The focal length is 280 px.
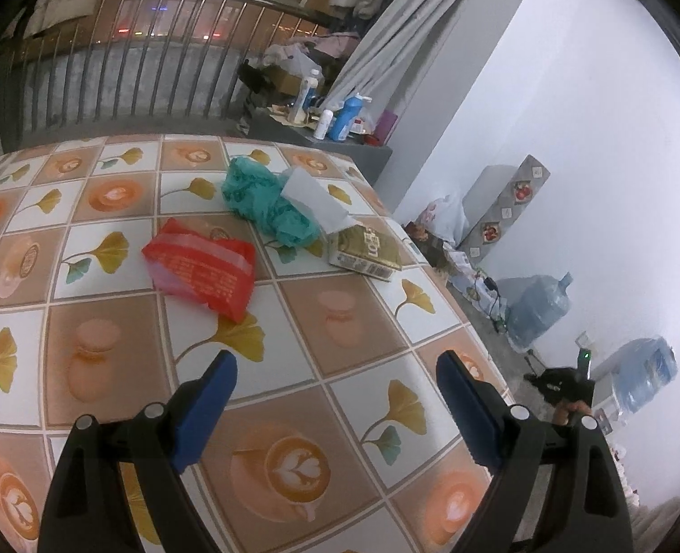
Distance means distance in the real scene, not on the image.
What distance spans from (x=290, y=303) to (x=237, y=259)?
0.06 m

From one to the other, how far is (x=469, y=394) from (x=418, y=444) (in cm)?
12.8

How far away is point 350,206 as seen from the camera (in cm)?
37.9

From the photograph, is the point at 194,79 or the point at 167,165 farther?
the point at 194,79

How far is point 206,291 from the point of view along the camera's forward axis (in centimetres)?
16.9

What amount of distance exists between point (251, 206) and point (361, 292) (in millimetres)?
137

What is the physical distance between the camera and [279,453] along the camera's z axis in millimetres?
136

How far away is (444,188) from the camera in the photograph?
4.504ft

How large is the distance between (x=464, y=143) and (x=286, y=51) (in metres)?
1.04

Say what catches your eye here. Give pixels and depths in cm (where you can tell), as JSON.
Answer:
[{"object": "metal railing", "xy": [122, 79]}, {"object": "white wall", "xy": [581, 115]}, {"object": "tall patterned box", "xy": [509, 205], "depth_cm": 119.2}, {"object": "red packet", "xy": [201, 268], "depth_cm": 17.2}, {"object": "grey cabinet", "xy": [333, 148]}]

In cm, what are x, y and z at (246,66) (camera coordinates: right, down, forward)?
(-53.6, -123.2, 120.4)

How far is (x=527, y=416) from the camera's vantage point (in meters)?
0.06

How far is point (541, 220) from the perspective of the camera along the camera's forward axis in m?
1.19

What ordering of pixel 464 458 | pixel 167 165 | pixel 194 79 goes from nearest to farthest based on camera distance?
pixel 464 458, pixel 167 165, pixel 194 79

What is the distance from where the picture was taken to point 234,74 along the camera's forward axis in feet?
4.98

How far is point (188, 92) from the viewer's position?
1445 millimetres

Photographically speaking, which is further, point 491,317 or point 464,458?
point 491,317

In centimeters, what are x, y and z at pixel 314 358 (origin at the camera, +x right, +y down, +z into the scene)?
(-1.8, 5.9, 19.5)
